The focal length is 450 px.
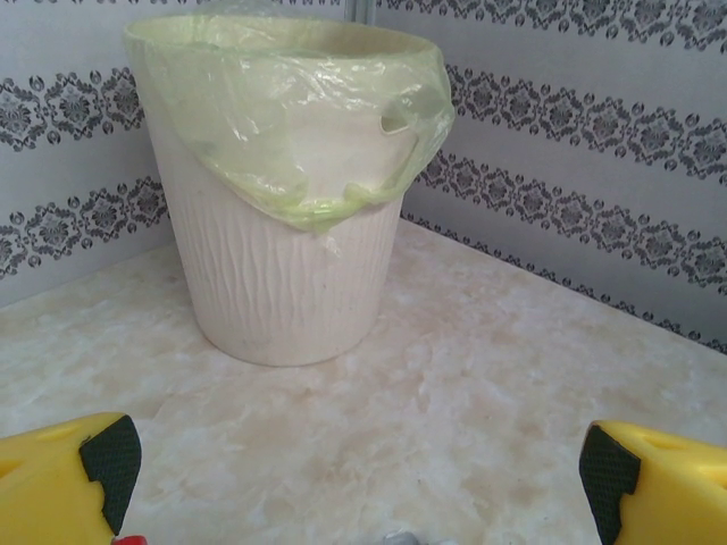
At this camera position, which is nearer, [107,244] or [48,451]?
[48,451]

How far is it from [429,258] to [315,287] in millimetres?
306

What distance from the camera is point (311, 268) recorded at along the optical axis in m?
0.387

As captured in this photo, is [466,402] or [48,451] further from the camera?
[466,402]

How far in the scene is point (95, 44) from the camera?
479 millimetres

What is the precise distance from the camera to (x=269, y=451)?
38.3 cm

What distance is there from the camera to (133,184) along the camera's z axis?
574mm

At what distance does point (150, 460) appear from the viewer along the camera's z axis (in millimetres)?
369

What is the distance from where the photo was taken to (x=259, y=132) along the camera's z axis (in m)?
0.298

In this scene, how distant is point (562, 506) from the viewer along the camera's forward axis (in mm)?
360

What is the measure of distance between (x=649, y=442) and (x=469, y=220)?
28.33 inches

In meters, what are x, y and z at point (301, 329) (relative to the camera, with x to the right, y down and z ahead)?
(-0.052, 0.052, 0.431)

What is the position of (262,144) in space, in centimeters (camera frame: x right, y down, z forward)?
(-6.3, -8.9, 30.3)

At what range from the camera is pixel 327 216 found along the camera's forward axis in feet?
1.160

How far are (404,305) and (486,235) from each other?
0.278 metres

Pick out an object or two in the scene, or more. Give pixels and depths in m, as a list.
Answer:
- liner [295, 136]: 0.304 m
- bin [284, 284]: 0.393 m

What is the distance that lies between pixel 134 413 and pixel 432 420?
27.5cm

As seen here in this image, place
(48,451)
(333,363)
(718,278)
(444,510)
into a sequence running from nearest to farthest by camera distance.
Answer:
(48,451) → (444,510) → (333,363) → (718,278)
